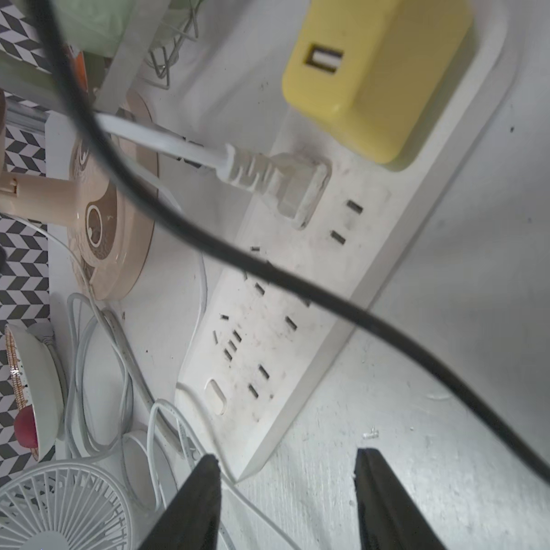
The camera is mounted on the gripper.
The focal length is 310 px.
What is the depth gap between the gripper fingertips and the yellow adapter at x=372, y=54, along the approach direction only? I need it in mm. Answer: 24
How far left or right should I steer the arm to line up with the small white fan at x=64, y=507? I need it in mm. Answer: left 158
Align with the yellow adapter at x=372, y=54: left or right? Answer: right
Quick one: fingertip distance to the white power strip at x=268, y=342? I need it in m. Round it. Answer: 0.06
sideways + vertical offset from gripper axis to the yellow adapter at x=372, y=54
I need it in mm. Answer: right 23, up 100
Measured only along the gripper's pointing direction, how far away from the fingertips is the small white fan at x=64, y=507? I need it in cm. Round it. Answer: 8
